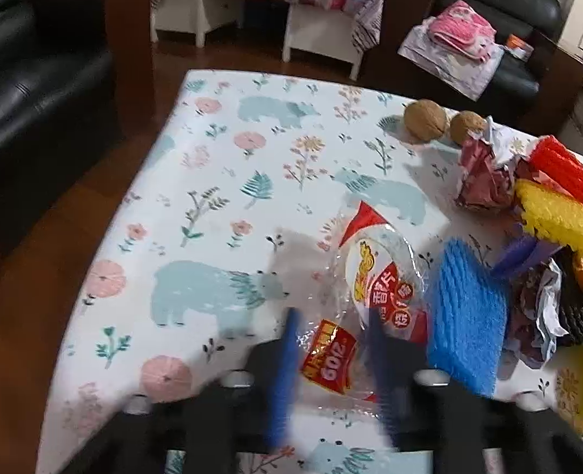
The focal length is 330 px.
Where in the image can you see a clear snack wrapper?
(376,267)

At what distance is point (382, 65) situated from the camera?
1249 mm

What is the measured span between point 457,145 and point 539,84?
122.1 centimetres

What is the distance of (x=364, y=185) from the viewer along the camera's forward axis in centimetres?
21.6

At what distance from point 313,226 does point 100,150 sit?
0.942 metres

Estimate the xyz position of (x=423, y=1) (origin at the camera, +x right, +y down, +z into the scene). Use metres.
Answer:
(0.478, -0.917, 0.984)

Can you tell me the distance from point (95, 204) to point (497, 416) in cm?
95.6

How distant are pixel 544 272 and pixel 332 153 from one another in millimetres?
163

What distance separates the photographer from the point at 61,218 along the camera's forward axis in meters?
0.764

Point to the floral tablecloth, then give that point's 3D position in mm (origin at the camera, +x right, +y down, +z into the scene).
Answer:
[230, 191], at (-37, -27, 201)

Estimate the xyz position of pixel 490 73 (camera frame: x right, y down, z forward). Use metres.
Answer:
(0.751, -0.641, 1.014)

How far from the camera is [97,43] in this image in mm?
694

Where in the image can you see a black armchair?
(3, 83)

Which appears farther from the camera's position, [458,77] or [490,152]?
[458,77]

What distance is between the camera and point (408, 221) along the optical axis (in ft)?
0.658

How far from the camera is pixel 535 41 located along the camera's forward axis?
106.9 centimetres

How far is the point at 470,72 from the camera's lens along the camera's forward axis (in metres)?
1.043

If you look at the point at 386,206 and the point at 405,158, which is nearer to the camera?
the point at 386,206

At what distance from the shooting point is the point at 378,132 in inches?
10.21

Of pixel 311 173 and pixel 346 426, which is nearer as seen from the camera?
pixel 346 426
